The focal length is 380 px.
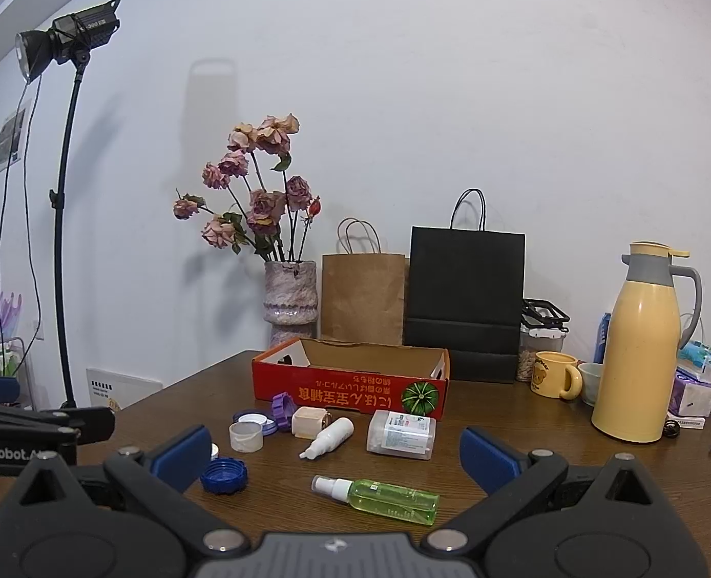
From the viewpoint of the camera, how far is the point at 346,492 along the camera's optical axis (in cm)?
33.8

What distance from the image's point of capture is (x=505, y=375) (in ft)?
2.564

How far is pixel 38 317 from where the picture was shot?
1289 mm

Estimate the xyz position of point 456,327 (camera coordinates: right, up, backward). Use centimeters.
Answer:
(21.9, -8.1, -80.8)

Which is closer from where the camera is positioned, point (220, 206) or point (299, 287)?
point (299, 287)

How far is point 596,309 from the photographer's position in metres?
0.840

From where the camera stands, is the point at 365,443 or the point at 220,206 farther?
the point at 220,206

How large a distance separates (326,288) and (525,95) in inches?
29.32

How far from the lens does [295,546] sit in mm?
49

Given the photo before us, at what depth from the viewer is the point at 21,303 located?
131.5 centimetres

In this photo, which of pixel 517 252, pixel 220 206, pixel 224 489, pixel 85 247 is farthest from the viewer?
pixel 85 247

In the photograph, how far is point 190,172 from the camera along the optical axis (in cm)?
105.4

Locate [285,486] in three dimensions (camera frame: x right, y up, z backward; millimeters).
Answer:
(-77, -215, -374)

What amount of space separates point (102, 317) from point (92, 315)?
2.34 inches

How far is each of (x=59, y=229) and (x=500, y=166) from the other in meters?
1.147

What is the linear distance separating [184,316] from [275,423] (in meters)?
0.718

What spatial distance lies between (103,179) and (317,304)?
964 millimetres

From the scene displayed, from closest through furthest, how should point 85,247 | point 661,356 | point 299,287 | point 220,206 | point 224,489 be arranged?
point 224,489 → point 661,356 → point 299,287 → point 220,206 → point 85,247

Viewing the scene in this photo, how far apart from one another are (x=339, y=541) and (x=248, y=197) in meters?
1.048

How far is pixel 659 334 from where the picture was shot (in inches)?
17.54

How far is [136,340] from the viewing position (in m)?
1.146

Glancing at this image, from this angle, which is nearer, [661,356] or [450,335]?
[661,356]

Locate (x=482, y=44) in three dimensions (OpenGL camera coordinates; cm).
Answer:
(35.1, 68.5, -85.0)
